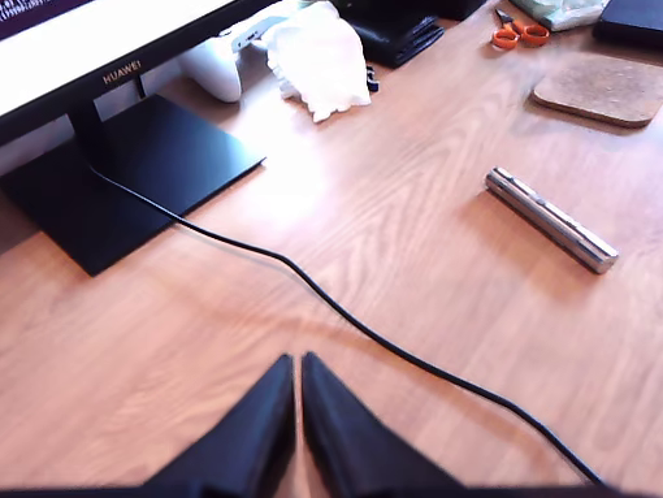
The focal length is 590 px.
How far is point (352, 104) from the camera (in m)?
0.569
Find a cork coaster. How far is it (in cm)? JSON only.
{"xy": [605, 85], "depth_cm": 52.7}
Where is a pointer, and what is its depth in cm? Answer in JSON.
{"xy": [549, 219], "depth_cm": 40.4}
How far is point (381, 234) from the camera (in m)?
0.439
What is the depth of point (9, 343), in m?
0.413
